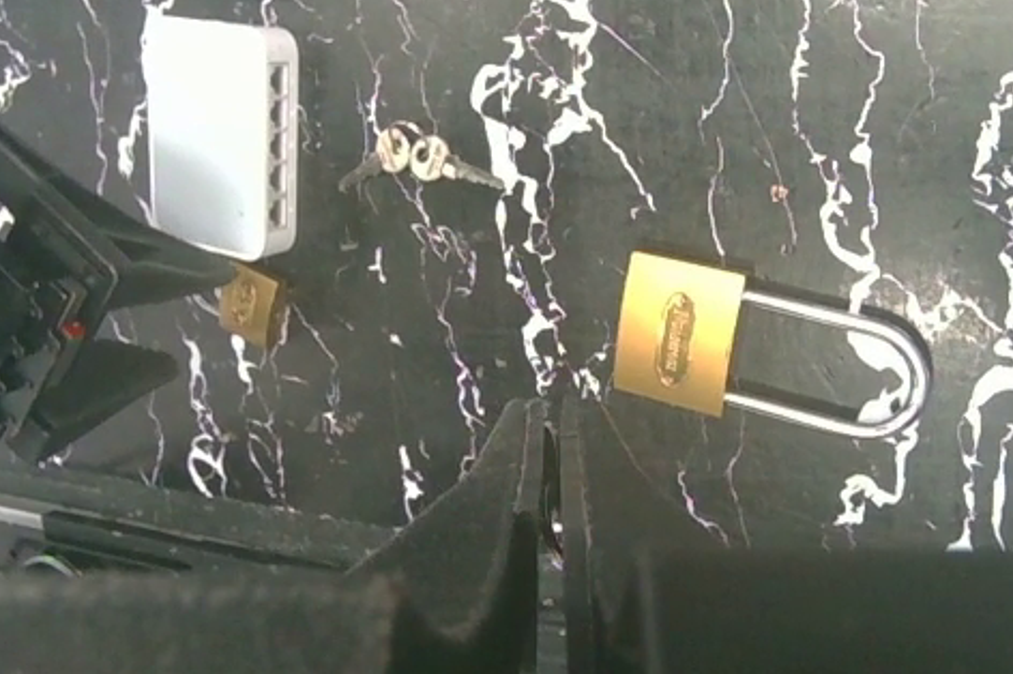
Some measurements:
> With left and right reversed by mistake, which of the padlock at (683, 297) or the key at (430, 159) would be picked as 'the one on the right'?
the key
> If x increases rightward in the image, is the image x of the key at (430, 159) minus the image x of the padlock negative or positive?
negative
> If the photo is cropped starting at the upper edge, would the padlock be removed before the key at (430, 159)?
no
